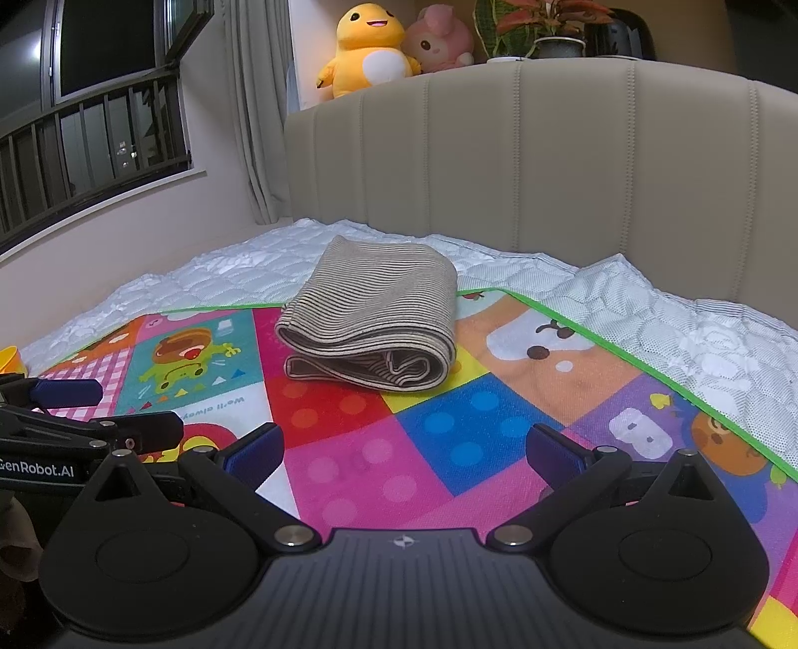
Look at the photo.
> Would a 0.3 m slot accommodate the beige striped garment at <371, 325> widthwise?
Yes.
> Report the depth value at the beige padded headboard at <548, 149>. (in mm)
474 mm.
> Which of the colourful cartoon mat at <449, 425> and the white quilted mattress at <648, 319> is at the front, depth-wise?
The colourful cartoon mat.
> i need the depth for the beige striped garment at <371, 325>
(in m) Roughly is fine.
0.30 m.
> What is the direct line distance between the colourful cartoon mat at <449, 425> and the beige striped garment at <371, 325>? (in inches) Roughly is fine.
4 in.
